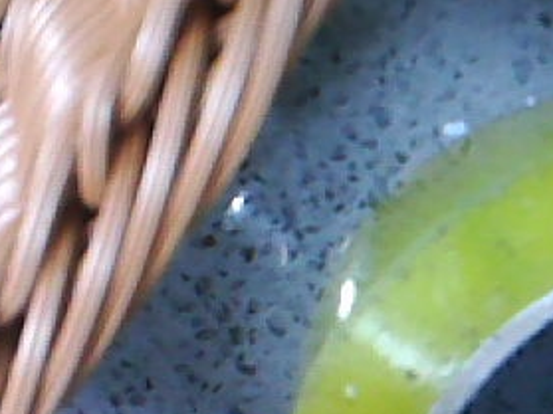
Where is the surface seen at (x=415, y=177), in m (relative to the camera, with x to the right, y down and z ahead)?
(0.022, -0.005, 0.154)

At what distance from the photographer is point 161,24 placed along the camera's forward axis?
9.5 cm

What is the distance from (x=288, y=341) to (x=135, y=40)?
0.081 m

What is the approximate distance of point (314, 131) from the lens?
0.523 feet

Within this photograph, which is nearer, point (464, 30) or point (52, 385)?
point (52, 385)

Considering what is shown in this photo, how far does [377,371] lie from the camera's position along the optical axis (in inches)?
4.49

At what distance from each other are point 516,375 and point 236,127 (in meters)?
0.088

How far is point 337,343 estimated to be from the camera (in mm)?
115

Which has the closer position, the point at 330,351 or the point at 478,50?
the point at 330,351

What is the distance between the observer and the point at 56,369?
0.100 m

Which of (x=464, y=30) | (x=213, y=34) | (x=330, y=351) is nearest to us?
(x=213, y=34)

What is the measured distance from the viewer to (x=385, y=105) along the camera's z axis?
0.517 feet

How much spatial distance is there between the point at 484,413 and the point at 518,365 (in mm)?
10

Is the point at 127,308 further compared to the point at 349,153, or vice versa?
the point at 349,153

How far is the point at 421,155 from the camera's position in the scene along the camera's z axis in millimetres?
158

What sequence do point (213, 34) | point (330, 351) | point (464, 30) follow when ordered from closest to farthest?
point (213, 34), point (330, 351), point (464, 30)

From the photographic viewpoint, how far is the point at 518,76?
0.507 feet

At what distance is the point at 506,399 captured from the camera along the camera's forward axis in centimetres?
16.3

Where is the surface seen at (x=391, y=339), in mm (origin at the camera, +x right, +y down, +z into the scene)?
(13, 16, 113)

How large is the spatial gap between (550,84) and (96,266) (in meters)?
0.088

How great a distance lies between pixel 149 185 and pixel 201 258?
7.0 cm

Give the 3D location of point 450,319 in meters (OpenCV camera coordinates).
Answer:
(0.020, 0.013, 0.112)
